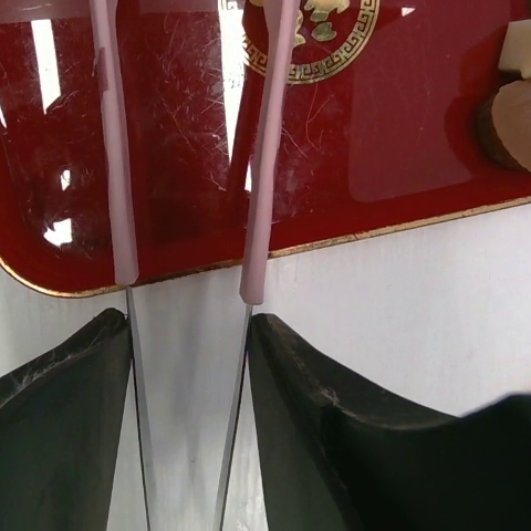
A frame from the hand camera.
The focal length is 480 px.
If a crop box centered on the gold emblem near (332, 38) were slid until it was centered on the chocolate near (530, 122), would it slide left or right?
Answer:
right
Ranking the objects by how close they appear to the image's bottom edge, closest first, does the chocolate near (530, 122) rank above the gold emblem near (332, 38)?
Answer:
yes
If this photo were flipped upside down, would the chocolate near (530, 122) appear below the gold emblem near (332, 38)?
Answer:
no
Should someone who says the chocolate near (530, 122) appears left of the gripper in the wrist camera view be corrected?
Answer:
yes
